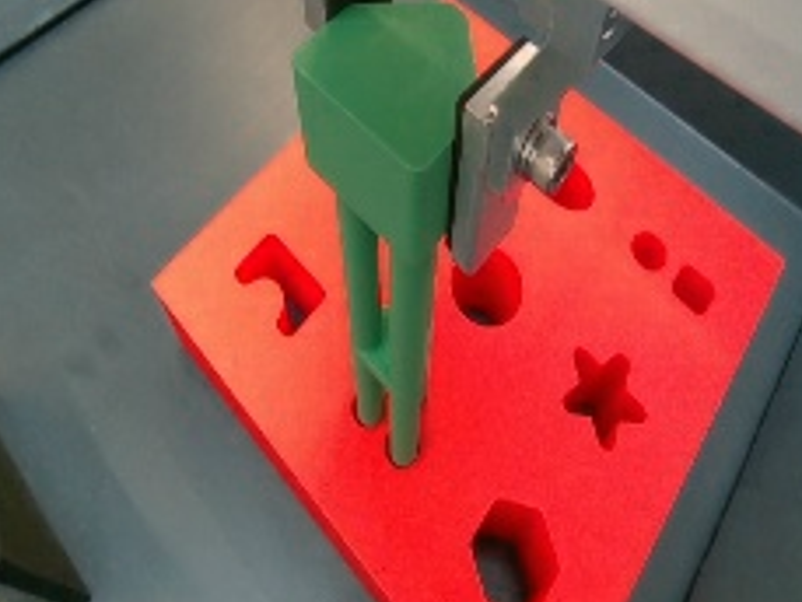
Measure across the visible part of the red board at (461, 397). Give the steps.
True size ~ 23.3 cm
Edges: (329, 529), (681, 178)
Apparent size = sqrt((681 - 329)**2 + (529 - 178)**2) = 497 px
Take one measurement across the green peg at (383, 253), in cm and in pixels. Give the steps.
True size ~ 13.6 cm
Edges: (383, 5), (383, 411)
Apparent size = 411 - 5 = 406 px
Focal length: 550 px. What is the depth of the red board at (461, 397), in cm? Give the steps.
Distance from the camera = focal length * true size / apparent size = 550 * 23.3 / 497 = 25.8 cm
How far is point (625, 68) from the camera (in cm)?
39.8
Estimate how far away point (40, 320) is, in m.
0.315
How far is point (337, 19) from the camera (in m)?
0.143
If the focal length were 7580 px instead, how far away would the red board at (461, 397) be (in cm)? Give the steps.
Distance from the camera = focal length * true size / apparent size = 7580 * 23.3 / 497 = 355.4 cm
